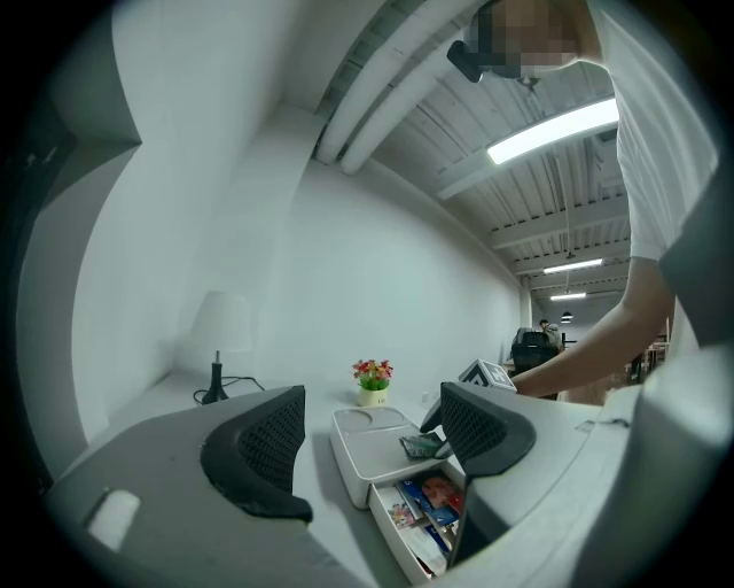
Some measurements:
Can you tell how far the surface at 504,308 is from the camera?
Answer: Somewhere near 2.88m.
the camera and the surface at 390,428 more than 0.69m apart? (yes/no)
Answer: No.
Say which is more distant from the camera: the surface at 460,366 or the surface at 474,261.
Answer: The surface at 474,261 is further.
